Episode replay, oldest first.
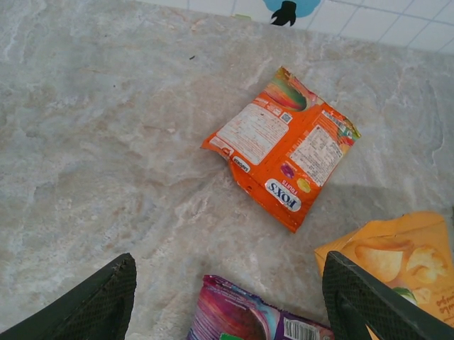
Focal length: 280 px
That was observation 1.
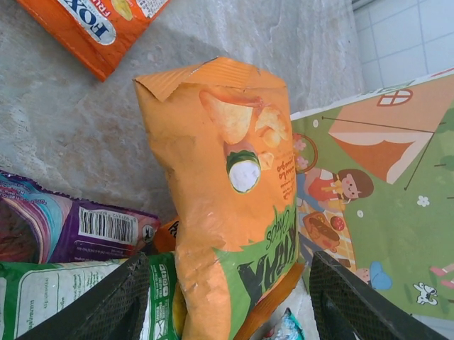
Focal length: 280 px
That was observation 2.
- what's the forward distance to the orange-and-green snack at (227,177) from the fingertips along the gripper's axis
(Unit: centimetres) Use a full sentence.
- The approach-axis offset between the TCP and the orange-and-green snack at (227,177) is 5 cm.
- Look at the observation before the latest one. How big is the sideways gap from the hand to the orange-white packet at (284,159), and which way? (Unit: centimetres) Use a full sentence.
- The left/right displacement of the orange-white packet at (284,159) relative to the tool tip is 6 cm right.
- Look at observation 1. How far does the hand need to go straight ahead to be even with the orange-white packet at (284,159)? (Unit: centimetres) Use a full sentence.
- Measured along the approach axis, the fingertips are short of the orange-white packet at (284,159) by 21 cm.
